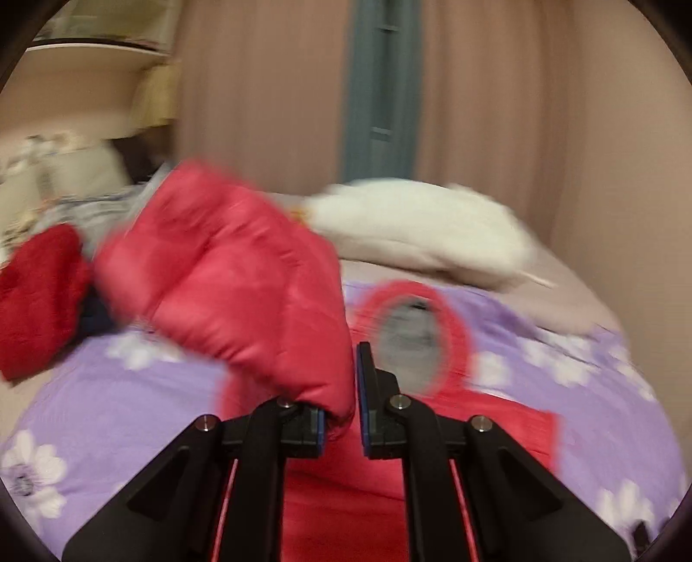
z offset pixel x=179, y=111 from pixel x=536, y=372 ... 61.9 cm.
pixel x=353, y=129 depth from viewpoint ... 98.8 cm.
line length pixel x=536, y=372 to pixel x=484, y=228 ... 29.2 cm.
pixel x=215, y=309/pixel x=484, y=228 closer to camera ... Pixel x=215, y=309.
